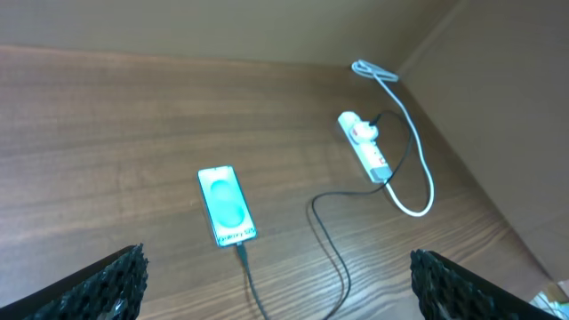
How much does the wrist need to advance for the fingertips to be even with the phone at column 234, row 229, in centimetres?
31.1
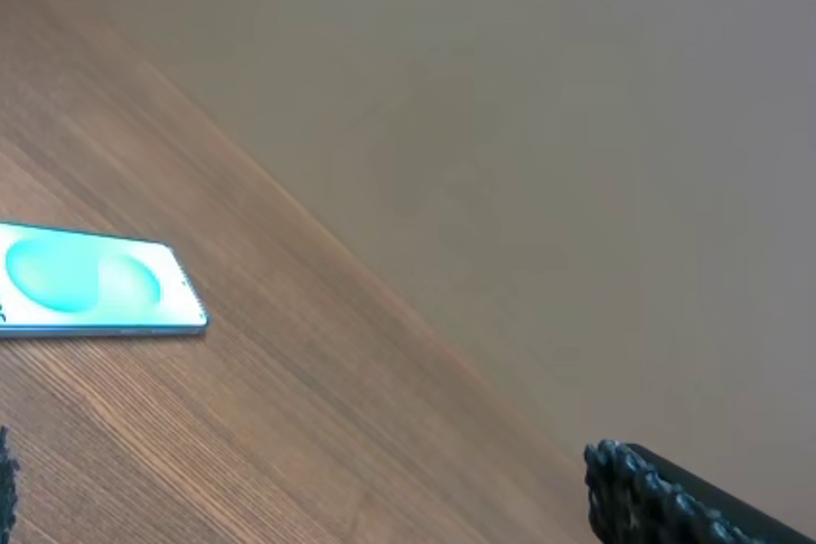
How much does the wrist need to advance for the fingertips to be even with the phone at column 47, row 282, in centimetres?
20.4
